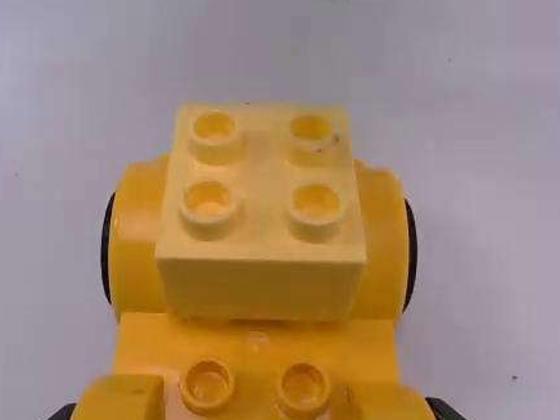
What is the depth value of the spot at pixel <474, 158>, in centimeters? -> I'd say 15.7 cm.
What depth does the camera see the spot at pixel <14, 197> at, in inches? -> It's roughly 5.6 in from the lens.
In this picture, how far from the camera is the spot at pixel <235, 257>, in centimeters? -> Its depth is about 7.7 cm.
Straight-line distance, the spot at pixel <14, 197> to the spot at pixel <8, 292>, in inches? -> Just about 1.2 in.
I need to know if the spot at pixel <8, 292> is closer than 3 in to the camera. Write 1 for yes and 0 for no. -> 0
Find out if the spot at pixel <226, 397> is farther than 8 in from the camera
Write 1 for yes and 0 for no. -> 0
